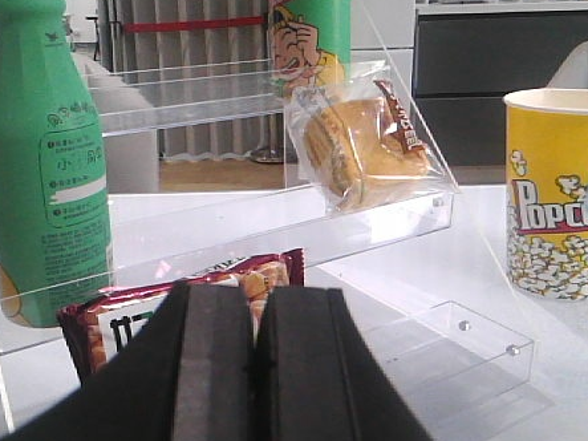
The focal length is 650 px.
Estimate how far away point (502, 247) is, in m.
0.715
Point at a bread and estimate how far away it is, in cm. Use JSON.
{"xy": [365, 148], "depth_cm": 45.9}
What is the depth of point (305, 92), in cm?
49.2
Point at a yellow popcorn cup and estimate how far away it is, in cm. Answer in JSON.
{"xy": [570, 193], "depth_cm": 55.6}
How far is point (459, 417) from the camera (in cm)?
43.9
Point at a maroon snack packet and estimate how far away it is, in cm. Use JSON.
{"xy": [120, 320], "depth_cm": 33.1}
